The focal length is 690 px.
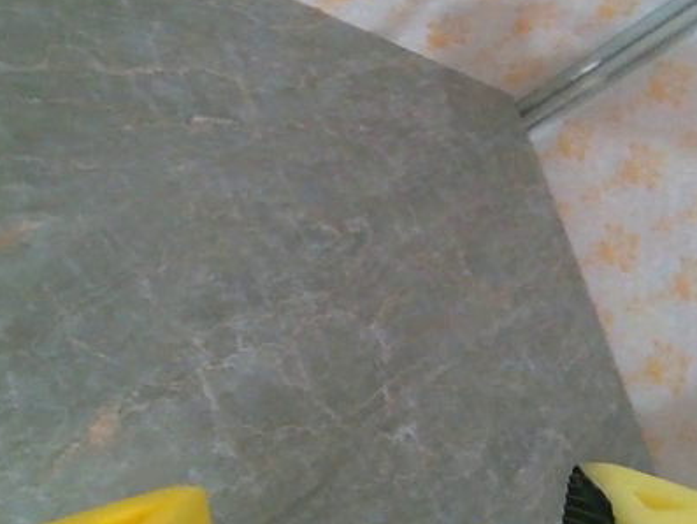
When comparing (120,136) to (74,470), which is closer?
(74,470)

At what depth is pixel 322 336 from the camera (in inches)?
17.60

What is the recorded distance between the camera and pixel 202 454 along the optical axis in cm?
35.6

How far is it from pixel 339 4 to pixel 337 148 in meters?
0.157

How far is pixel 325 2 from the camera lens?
0.604 meters

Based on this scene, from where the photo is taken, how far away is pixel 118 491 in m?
0.320

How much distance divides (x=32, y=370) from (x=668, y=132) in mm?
676

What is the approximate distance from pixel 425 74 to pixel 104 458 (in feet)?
1.648

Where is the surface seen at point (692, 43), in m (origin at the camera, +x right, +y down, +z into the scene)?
(0.374, -0.237, 0.724)

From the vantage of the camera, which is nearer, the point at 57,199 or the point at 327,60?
the point at 57,199

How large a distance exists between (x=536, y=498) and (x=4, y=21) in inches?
18.89

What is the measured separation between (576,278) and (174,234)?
0.486 meters

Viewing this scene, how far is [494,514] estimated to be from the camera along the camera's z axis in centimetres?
48.9

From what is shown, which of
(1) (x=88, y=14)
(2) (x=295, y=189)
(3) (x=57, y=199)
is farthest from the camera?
(2) (x=295, y=189)

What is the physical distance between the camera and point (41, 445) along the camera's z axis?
30.6 cm

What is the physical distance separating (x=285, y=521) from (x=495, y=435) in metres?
0.212

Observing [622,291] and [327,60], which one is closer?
[327,60]

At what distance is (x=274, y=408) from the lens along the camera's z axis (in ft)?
1.306

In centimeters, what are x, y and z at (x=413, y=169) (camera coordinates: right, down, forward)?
(5.8, -8.1, 60.4)

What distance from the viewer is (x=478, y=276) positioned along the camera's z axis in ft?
1.984

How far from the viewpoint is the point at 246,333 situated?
0.406 meters

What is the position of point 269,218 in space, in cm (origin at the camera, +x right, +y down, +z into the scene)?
(-5.2, -2.9, 45.8)

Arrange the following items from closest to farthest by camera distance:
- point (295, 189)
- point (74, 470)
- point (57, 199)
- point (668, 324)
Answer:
point (74, 470)
point (57, 199)
point (295, 189)
point (668, 324)
